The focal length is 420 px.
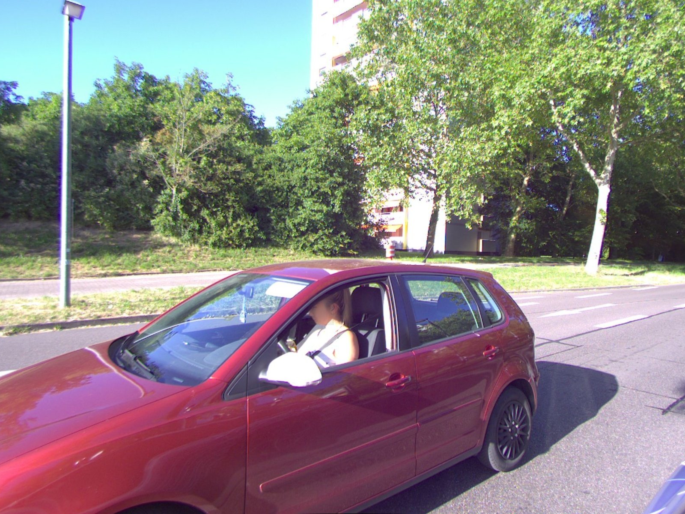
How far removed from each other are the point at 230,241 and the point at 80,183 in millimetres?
6729

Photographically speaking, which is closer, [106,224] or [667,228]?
[106,224]

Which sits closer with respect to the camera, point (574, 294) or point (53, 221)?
point (574, 294)

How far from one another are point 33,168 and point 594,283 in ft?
81.6

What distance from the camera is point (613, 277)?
67.6ft

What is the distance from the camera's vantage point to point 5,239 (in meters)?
16.3

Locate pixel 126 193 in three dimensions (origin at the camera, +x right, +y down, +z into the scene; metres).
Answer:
(-9.68, -2.75, 19.34)

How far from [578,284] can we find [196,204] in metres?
17.4

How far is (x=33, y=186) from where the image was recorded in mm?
18004

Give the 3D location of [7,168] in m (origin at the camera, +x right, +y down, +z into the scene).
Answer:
(-13.94, -3.54, 18.03)

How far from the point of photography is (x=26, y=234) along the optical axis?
16865mm

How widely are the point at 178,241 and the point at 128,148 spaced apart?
6528 mm

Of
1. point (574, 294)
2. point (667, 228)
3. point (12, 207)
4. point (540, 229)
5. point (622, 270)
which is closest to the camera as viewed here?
point (574, 294)

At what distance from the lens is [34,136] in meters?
20.5

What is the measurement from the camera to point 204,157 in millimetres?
18624

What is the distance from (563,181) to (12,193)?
42.0 meters

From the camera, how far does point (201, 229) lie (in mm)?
20075

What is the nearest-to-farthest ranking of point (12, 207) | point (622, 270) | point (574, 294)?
point (574, 294)
point (12, 207)
point (622, 270)

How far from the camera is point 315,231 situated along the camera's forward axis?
73.7ft

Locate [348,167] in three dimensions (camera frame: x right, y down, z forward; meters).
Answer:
(0.36, -4.89, 23.99)

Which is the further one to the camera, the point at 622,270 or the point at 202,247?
the point at 622,270

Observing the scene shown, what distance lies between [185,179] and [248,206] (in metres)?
3.77

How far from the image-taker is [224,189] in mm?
21044
